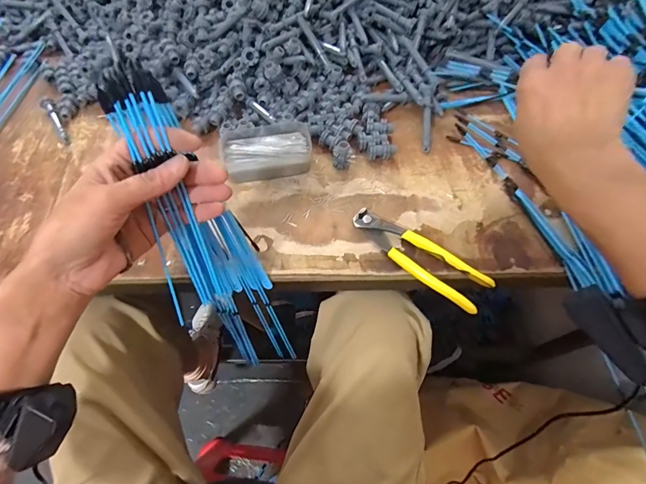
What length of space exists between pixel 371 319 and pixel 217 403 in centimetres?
82.5

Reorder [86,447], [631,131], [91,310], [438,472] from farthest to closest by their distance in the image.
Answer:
[438,472] → [631,131] → [91,310] → [86,447]

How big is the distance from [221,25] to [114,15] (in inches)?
7.40

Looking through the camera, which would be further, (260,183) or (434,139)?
(434,139)

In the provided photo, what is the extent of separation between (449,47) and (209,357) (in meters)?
0.798

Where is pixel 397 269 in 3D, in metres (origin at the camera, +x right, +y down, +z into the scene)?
(0.085, 0.032, 0.442)

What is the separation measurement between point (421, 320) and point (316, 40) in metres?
0.446

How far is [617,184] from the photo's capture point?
0.285 metres

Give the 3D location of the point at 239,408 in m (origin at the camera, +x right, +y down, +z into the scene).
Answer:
(-0.256, 0.503, 1.099)

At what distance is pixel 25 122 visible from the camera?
0.534 m

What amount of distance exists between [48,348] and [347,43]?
55.7 centimetres

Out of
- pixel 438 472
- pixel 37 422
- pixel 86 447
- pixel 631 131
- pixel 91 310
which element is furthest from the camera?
pixel 438 472

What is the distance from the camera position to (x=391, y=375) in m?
0.450

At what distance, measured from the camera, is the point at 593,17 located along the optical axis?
583mm

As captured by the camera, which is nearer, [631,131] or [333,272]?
[333,272]

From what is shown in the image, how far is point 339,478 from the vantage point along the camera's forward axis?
432 mm

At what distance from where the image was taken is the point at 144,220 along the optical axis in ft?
0.911

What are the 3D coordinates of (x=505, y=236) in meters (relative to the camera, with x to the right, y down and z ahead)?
(0.216, -0.006, 0.472)

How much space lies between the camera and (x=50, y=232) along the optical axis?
0.710 ft

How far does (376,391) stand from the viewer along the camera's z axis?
0.440 metres

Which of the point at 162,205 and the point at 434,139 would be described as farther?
the point at 434,139

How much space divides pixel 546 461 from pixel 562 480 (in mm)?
35

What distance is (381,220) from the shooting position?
45.9cm
